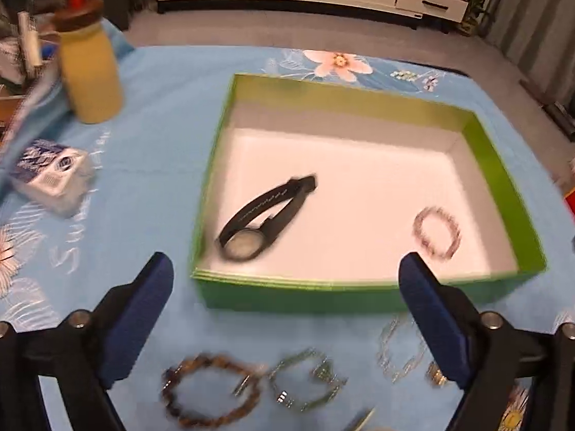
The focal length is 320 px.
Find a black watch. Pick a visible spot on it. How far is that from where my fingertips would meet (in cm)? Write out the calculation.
Where the fingertips would meet: at (283, 251), depth ≈ 13.1 cm
Black watch: at (243, 242), depth ≈ 22.9 cm
Ahead = object depth - fingertip depth = 22.9 - 13.1 = 9.8 cm
Right of the fingertips ≈ -3.1 cm
Down from the fingertips ≈ 2.0 cm
Total distance = sqrt(ahead^2 + right^2 + down^2) = sqrt(9.8^2 + (-3.1)^2 + 2.0^2) = 10.5 cm
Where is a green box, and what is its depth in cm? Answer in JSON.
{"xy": [291, 111], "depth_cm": 32.5}
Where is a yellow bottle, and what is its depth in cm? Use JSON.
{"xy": [85, 50], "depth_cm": 26.8}
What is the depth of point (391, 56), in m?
1.551
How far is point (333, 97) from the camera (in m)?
0.311
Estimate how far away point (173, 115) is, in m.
0.349
